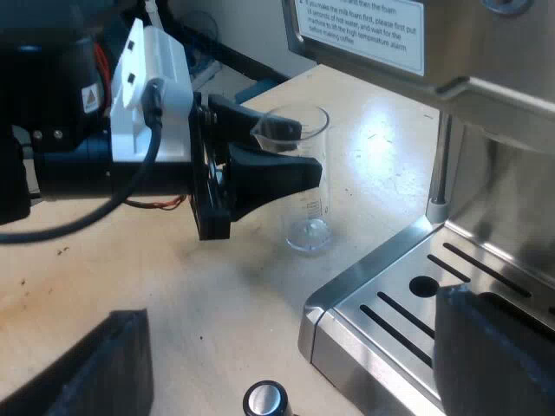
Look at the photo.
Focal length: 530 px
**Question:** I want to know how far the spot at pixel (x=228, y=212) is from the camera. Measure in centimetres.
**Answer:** 33.5 centimetres.

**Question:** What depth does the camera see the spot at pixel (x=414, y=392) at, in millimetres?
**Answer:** 295 millimetres.

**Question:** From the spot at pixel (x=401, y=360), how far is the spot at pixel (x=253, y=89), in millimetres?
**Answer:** 1958 millimetres.

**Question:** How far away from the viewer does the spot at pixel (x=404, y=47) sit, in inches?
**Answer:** 7.2 inches.

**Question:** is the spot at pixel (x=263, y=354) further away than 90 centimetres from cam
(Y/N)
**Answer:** N.

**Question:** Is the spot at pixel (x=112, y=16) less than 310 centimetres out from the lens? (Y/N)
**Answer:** Y.

